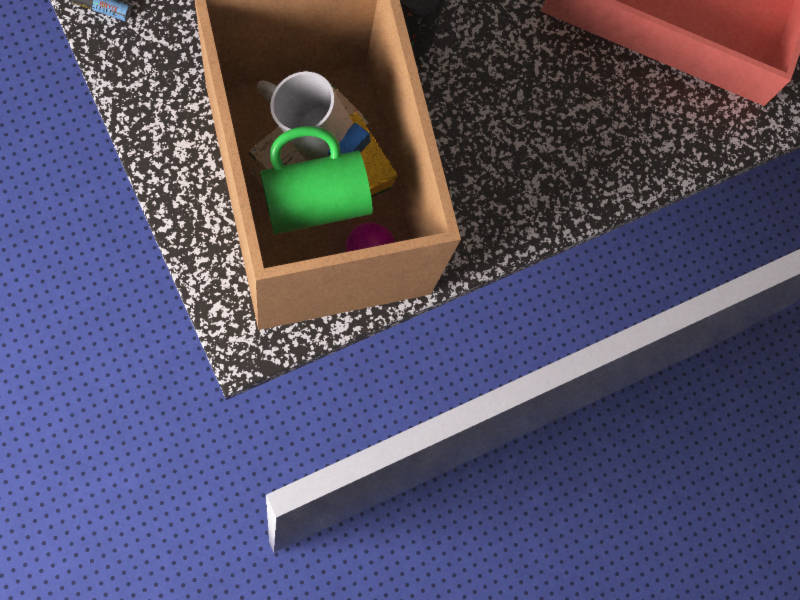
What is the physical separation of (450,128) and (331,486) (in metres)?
0.569

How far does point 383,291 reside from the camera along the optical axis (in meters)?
1.244

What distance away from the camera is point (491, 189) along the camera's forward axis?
135.5 cm

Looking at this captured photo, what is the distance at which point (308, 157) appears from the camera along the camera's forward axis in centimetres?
120.3

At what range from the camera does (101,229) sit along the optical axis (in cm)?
219.1

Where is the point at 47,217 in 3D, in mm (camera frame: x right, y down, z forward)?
(-671, -157, 2185)

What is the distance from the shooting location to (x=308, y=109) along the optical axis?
122.1cm

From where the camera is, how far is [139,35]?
4.439 ft

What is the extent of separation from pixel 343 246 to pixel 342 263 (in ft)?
0.756

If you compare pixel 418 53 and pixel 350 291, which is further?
pixel 418 53

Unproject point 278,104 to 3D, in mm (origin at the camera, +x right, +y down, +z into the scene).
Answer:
(-123, -198, 1164)

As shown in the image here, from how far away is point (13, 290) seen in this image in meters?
2.145

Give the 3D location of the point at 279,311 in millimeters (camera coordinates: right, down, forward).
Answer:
(-128, 12, 1219)

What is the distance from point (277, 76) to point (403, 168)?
0.203 meters

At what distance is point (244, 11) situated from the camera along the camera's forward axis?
3.854ft

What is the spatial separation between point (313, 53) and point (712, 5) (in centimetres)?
51.7

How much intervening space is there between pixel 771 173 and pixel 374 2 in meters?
1.398

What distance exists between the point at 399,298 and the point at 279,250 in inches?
5.80

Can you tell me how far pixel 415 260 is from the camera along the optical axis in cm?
114.3

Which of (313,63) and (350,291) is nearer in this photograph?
(350,291)

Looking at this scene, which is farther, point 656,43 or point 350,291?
point 656,43
